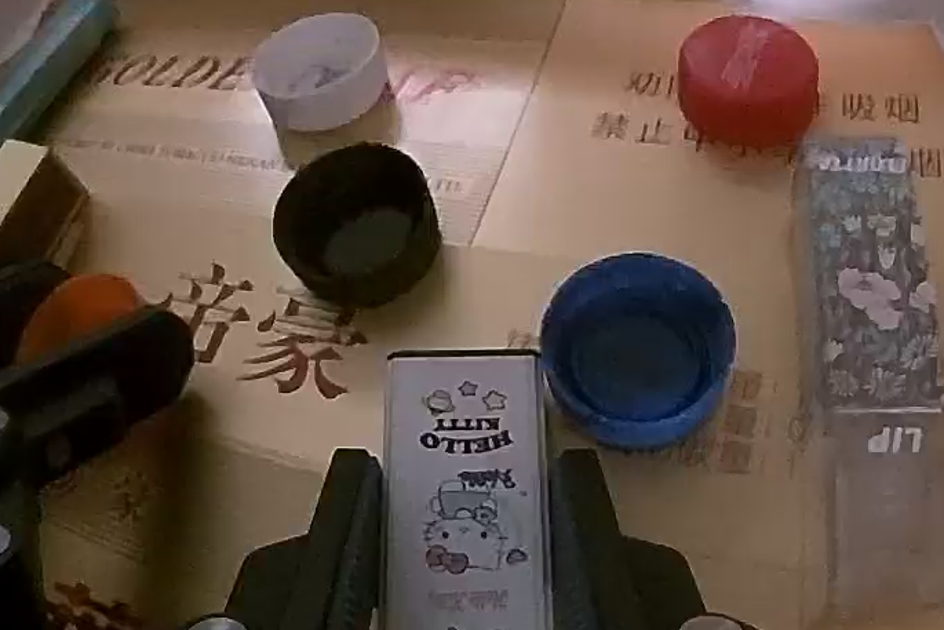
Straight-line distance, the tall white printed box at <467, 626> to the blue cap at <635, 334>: 5.2 centimetres.
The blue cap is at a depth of 13.3 centimetres.
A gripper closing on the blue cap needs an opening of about 3.0 centimetres.
